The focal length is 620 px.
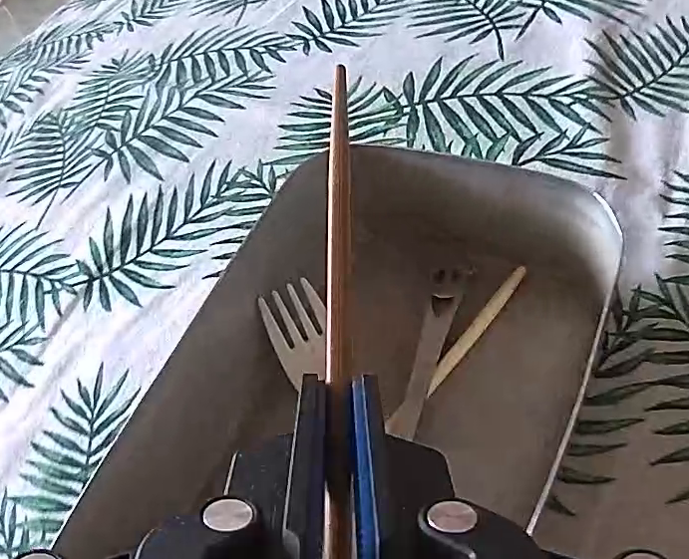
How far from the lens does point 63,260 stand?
1.019ft

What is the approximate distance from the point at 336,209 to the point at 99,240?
0.676 feet

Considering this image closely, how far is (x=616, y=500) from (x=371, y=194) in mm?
144

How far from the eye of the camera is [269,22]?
409 mm

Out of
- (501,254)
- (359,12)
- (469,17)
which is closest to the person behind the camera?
(501,254)

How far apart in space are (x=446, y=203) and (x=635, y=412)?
4.06 inches

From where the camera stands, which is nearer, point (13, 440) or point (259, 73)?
point (13, 440)

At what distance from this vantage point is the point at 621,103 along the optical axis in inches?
11.15

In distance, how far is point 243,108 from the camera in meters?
0.35

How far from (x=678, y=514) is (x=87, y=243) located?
303mm

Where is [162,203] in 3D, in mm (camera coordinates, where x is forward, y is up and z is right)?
(317, 40, -98)

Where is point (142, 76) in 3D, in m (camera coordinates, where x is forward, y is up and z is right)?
(0.402, 0.143, -0.144)

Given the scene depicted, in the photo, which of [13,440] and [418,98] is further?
[418,98]

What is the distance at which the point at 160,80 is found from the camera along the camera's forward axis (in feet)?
1.28

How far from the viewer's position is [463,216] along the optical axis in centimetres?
22.6

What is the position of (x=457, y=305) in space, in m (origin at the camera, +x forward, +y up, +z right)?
(0.233, -0.010, 0.043)

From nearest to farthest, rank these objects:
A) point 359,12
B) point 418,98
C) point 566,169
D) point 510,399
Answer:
point 510,399 < point 566,169 < point 418,98 < point 359,12

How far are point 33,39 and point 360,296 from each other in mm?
490

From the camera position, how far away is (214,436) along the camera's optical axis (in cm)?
21.2

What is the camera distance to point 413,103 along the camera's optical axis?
0.32 m

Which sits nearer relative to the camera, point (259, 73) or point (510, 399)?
point (510, 399)

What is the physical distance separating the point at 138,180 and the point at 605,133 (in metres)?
0.25

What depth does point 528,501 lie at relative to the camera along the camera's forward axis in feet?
0.61
